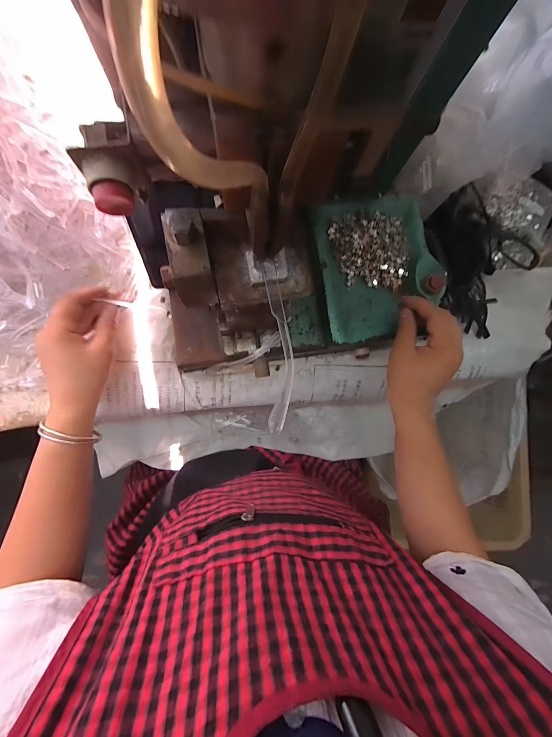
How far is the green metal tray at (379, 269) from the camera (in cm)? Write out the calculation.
Edges: (367, 199), (391, 338)
Actual size ≈ 19.4 cm
Size in the image = sqrt((391 - 367)^2 + (338 - 199)^2) = 141 px
Focal length ≈ 290 px
Depth = focal length * actual size / size in the image = 290 * 19.4 / 141 = 39.9 cm
